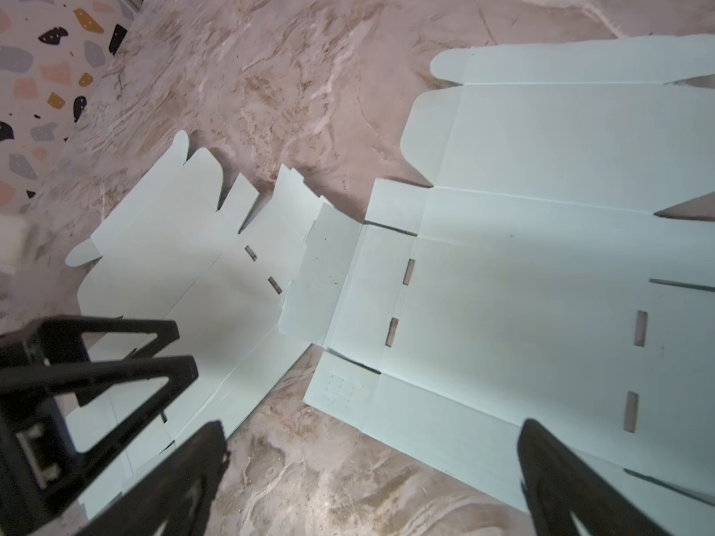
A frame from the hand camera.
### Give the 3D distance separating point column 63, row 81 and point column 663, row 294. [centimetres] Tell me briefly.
It's about 83.8 cm.

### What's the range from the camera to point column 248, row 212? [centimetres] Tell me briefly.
Close to 31.3 cm.

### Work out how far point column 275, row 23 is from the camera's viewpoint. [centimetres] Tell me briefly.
I'd say 39.5 cm.

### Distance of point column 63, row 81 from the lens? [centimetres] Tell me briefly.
It's 53.9 cm away.

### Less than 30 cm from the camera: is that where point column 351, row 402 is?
Yes.

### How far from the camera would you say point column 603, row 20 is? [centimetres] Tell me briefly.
23.3 cm.

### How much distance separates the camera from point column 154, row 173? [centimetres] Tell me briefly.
Estimated at 39.1 cm.

